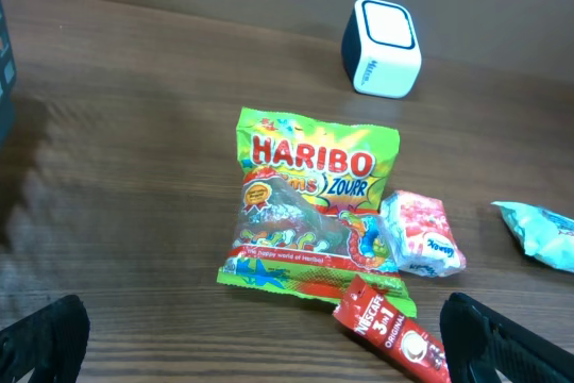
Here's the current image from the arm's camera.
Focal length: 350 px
Q1. Am I to the right of the packet near (561, 240), meaning I should slide left?
A1. no

Q2. What's the camera depth reading for the packet near (561, 240)? [cm]
A2. roughly 29.5 cm

